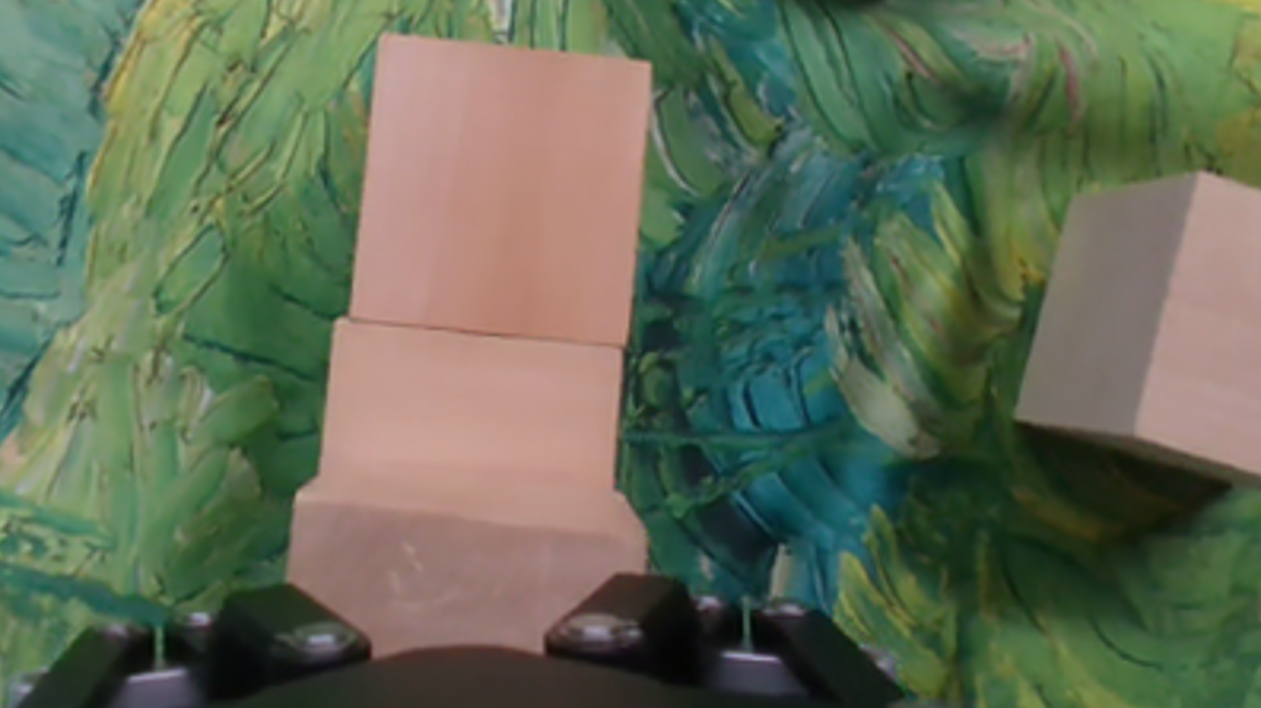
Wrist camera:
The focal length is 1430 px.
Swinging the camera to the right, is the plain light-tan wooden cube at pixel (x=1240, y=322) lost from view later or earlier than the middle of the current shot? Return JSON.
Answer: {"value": "later"}
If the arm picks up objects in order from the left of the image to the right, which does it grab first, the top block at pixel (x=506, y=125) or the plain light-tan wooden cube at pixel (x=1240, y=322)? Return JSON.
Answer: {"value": "the top block"}
